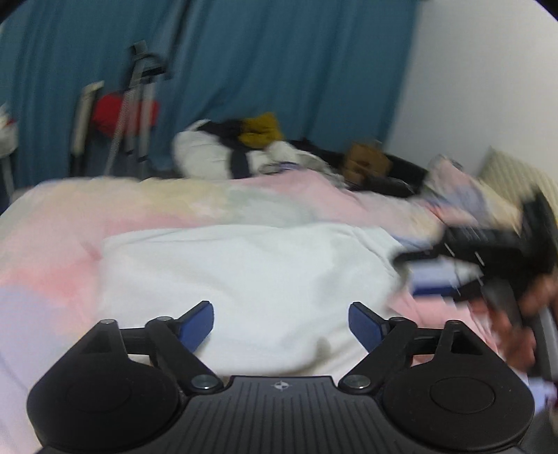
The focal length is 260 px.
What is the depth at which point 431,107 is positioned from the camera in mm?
1551

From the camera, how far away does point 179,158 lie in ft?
3.83

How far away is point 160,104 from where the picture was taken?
1328 mm

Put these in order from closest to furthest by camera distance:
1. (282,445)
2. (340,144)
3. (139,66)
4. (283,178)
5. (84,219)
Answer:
(282,445)
(84,219)
(283,178)
(139,66)
(340,144)

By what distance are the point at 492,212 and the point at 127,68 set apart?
2095mm

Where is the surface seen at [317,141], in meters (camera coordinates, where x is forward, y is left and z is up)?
(1.801, -0.250, 0.727)

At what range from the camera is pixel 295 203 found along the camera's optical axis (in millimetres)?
639

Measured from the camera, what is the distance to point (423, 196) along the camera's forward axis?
1.08 metres

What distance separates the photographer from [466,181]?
3.265 ft

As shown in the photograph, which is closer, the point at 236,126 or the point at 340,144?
the point at 236,126

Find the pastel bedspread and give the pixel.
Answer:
(52, 272)

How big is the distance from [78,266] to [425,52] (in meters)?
2.42

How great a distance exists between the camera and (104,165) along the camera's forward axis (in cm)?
131.3

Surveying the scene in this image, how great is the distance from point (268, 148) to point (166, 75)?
66.9 centimetres

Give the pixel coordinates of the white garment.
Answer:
(243,279)

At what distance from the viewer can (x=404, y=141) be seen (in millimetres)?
1835

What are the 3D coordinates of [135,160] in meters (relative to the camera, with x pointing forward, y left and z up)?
(1.358, 0.903, 0.496)

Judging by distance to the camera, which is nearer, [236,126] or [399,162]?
[236,126]

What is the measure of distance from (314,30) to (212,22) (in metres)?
0.68
